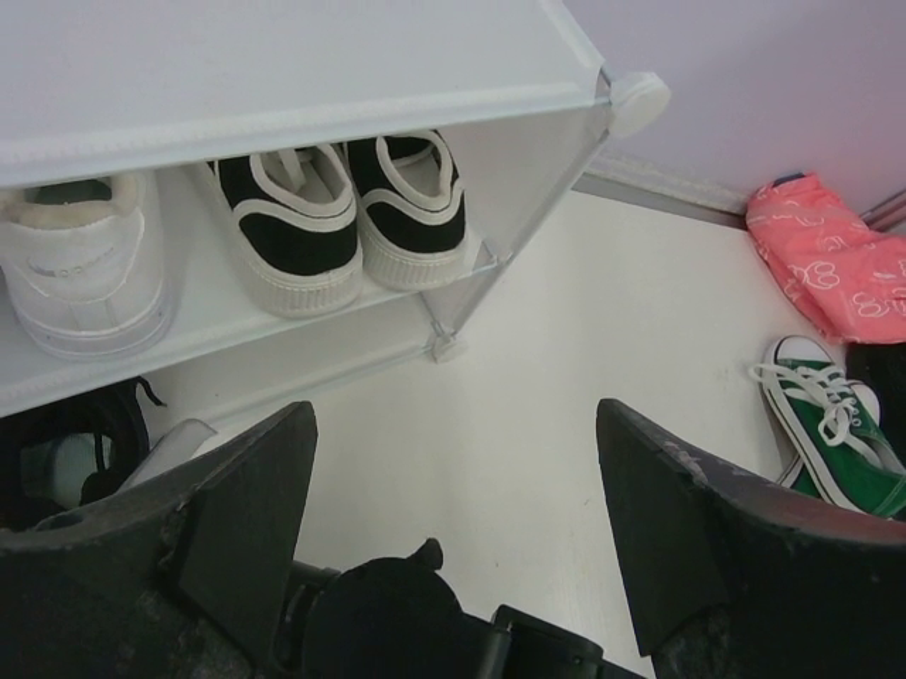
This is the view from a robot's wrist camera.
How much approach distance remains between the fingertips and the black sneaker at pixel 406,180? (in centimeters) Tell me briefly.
Something like 21.4 centimetres.

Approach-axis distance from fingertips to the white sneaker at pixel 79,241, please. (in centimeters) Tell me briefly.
Approximately 9.4 centimetres.

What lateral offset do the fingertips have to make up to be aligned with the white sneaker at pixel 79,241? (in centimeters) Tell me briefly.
Roughly 15.4 centimetres left for the white sneaker at pixel 79,241.

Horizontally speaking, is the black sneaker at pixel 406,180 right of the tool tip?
no

